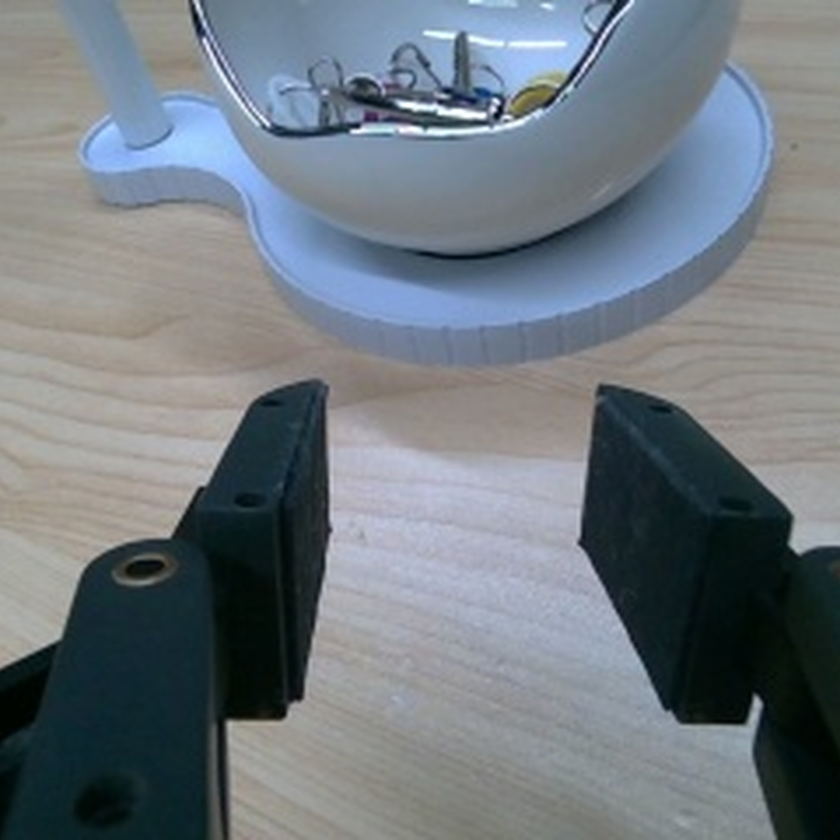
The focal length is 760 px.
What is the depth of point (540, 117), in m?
0.155
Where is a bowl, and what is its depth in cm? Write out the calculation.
Location: (411, 152)
Edges: (232, 127), (680, 127)
Apparent size = 680 − 232 = 448 px
Actual size ≈ 10.5 cm
Distance from the camera = focal length × actual size / apparent size = 760 × 10.5 / 448 = 17.8 cm
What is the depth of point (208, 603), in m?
0.067
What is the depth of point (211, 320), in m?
0.247
